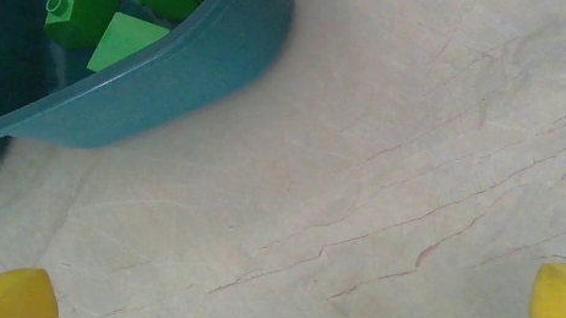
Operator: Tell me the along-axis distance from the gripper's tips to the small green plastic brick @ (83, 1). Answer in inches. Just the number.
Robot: 6.5
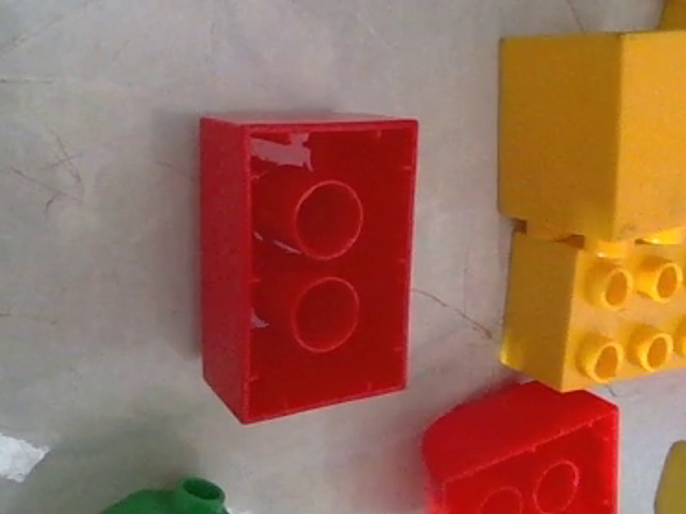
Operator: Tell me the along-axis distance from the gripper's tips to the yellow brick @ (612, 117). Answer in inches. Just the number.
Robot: 2.2
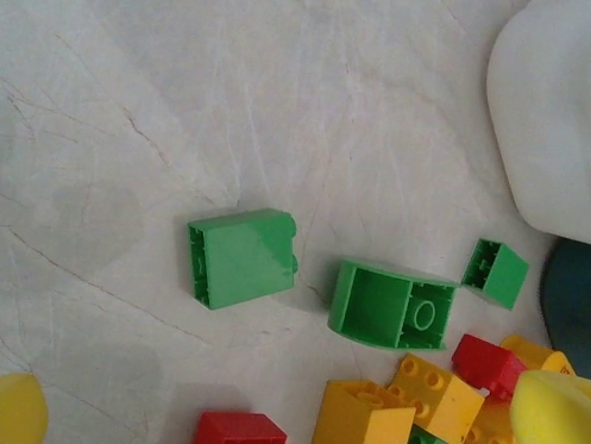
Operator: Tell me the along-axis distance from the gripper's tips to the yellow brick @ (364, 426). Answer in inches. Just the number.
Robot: 3.1
